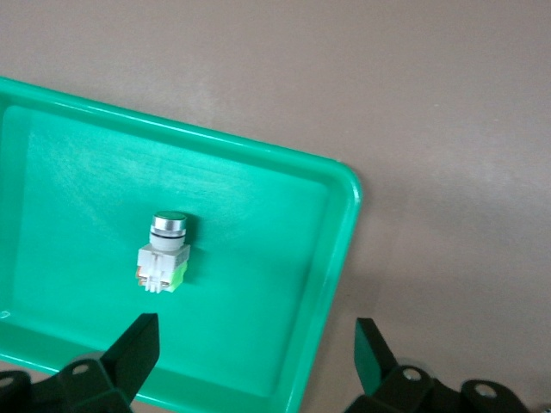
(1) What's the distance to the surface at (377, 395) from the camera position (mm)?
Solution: 92 mm
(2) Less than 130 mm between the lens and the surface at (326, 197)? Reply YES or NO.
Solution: NO
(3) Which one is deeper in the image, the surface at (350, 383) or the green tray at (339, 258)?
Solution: the surface at (350, 383)
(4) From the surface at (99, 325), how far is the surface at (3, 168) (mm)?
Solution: 168 mm
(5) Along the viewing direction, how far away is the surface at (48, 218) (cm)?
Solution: 30.3 cm
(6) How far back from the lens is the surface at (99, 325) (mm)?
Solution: 318 mm
